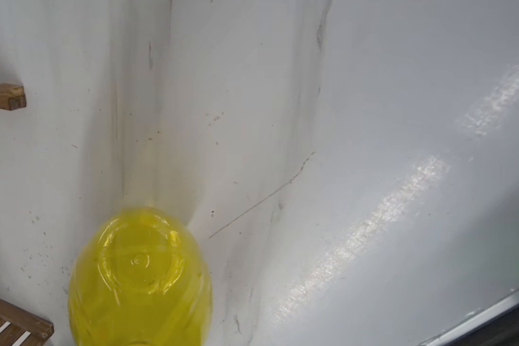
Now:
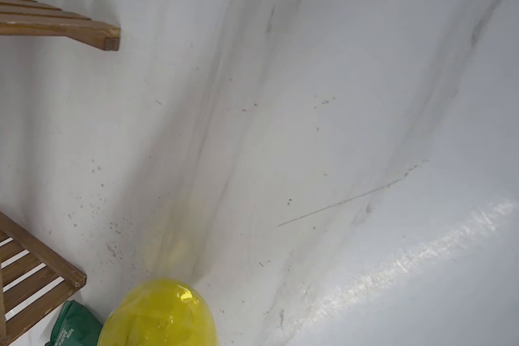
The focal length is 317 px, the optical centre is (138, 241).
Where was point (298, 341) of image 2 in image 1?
[258, 342]
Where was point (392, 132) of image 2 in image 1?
[280, 133]
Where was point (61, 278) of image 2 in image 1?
[27, 332]
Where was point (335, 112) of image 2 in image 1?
[228, 125]
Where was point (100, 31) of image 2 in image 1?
[1, 94]
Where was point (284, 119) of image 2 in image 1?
[186, 140]
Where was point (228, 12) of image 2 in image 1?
[113, 54]
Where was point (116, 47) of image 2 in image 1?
[23, 104]
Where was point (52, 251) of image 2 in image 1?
[14, 306]
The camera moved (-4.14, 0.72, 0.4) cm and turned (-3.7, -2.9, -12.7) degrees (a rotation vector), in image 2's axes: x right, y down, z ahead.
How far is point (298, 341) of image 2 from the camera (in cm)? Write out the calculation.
Same point in image 1: (258, 342)
Lens distortion: small, but non-square pixels can throw off triangulation
Estimated depth ≈ 29.7 cm
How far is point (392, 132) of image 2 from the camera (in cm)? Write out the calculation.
Same point in image 1: (280, 133)
Lens distortion: small, but non-square pixels can throw off triangulation
Estimated depth ≈ 20.2 cm
